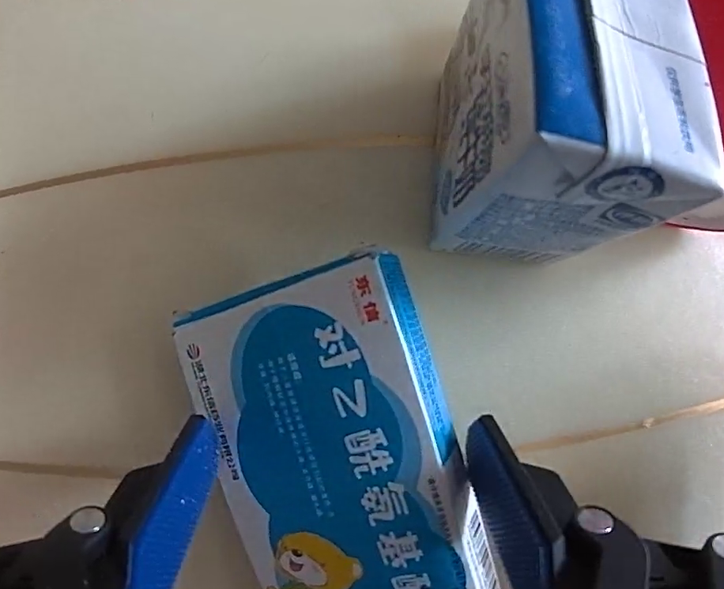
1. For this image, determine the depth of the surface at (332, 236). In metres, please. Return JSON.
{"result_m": 0.18}
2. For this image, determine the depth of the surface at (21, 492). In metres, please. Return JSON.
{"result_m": 0.16}
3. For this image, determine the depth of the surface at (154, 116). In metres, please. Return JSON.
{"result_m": 0.18}
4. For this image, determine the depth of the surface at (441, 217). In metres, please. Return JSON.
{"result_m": 0.16}
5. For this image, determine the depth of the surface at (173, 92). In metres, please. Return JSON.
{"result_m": 0.18}
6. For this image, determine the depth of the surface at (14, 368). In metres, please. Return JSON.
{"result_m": 0.17}
